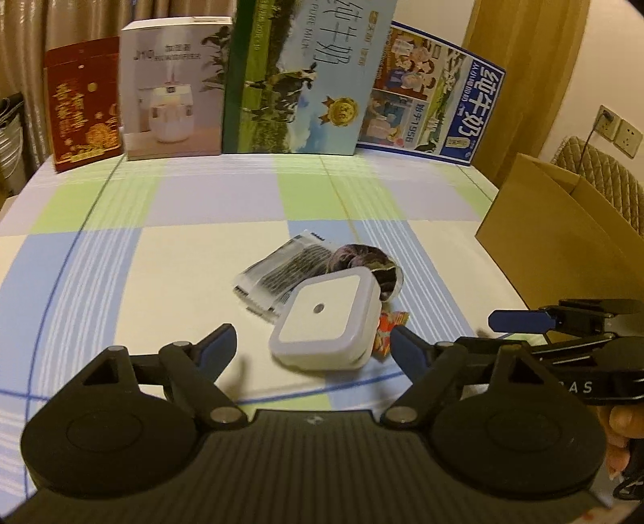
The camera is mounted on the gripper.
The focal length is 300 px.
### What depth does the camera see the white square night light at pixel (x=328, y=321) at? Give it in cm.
17.1 centimeters or so.

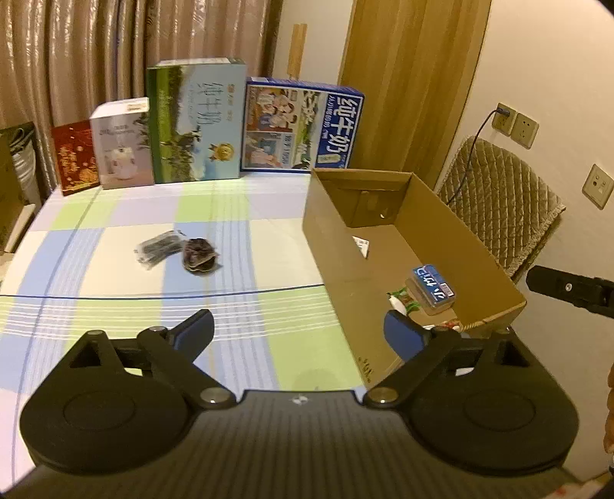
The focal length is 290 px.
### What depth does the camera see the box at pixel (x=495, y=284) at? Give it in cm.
34.5 centimeters or so.

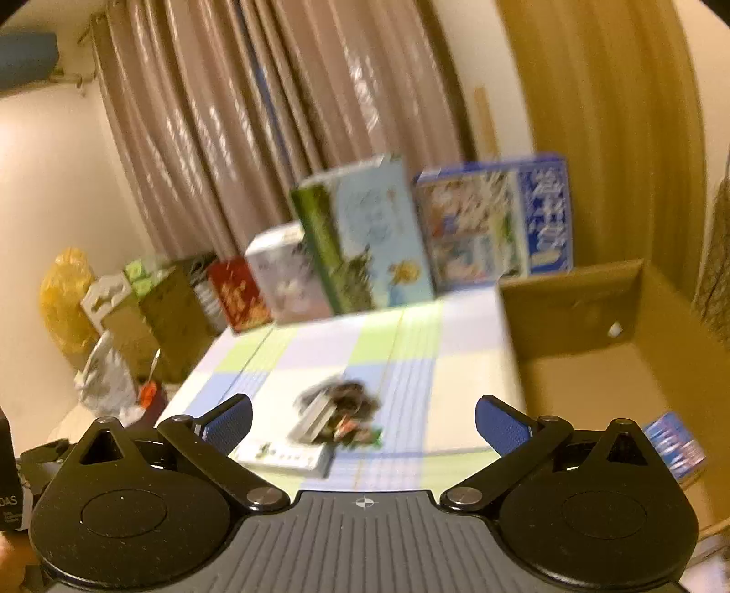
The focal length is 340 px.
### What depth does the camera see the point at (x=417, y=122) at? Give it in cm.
127.7 centimeters or so.

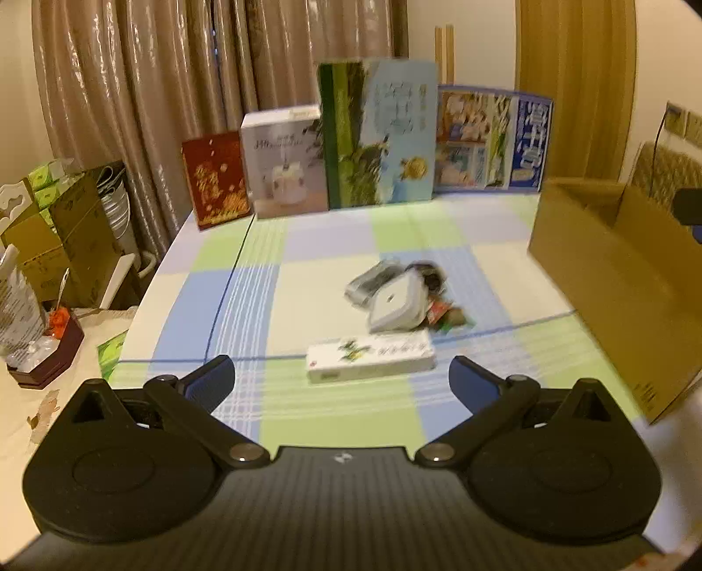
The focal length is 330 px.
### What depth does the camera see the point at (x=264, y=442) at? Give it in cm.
26.6 centimeters or so.

